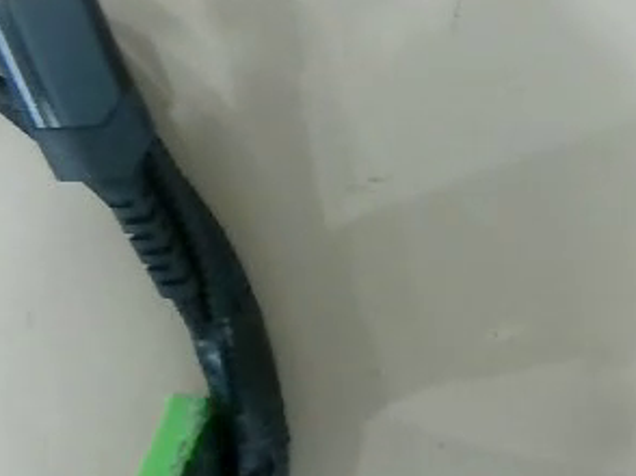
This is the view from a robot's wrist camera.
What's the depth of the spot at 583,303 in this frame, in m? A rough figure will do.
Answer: 0.14 m.
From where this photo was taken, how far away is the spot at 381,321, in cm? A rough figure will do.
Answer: 14 cm.
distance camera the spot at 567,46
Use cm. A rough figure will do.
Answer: 12 cm.
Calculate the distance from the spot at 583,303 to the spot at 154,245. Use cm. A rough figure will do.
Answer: 8 cm.
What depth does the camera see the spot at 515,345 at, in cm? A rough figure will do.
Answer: 14 cm.
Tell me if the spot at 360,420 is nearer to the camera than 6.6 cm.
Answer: No.
